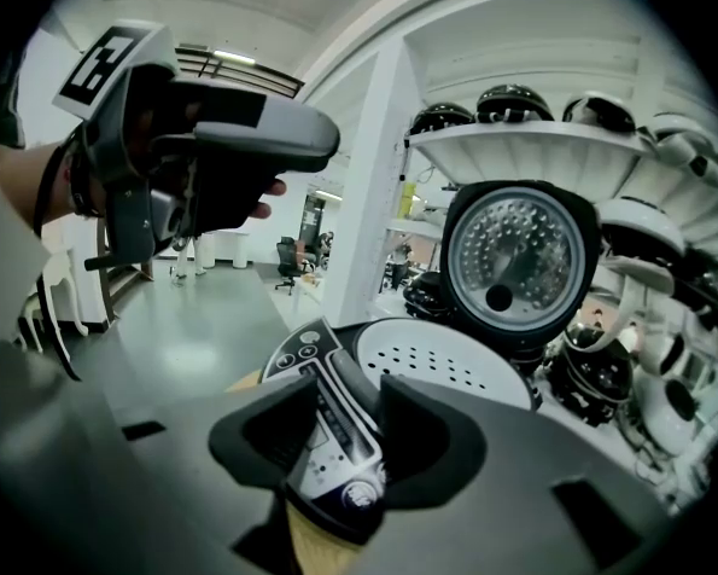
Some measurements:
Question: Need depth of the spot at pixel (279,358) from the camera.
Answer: Around 138 mm.

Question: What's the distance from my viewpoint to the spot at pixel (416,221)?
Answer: Its depth is about 712 mm.

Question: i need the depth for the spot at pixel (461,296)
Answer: Roughly 320 mm from the viewpoint.

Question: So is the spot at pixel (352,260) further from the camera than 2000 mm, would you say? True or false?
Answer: False.

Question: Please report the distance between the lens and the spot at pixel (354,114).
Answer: I'd estimate 1724 mm.

